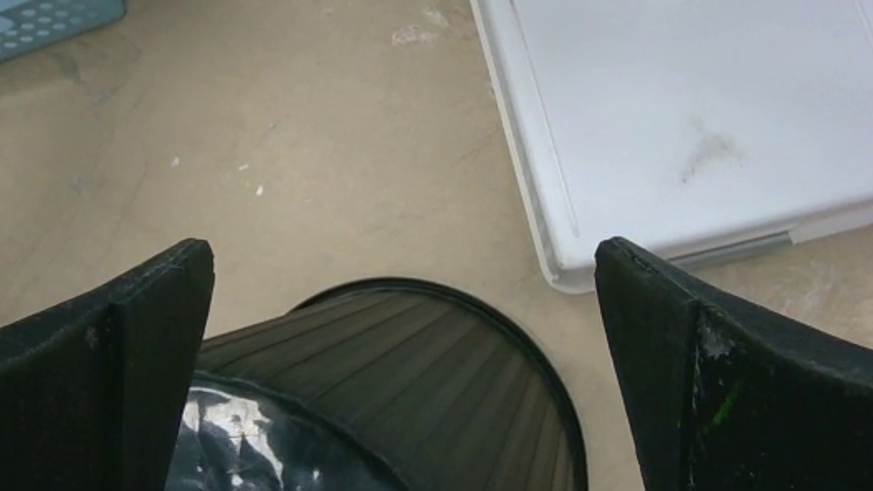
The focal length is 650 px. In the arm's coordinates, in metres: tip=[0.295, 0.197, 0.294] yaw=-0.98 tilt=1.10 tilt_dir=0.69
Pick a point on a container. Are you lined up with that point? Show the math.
Container: pixel (711, 100)
Where the gripper would land if it went straight down: (495, 287)
Error right in the image ≈ 0.119 m
Error up in the image ≈ 0.090 m
Image right, in the arm's axes = (cos(yaw), sin(yaw)) = (cos(-0.98), sin(-0.98)) = (0.557, -0.830)
Image up, in the arm's axes = (-sin(yaw), cos(yaw)) = (0.830, 0.557)
Move = error right × image right + error up × image up = 0.119 × (0.557, -0.830) + 0.090 × (0.830, 0.557) = (0.141, -0.049) m
Goal = tip + move = (0.295, 0.197) + (0.141, -0.049) = (0.436, 0.148) m
Distance to move = √(0.141² + (-0.049)²) = 0.149 m
Lined up (within 0.02 m)? 0.149 ≥ 0.02, so no
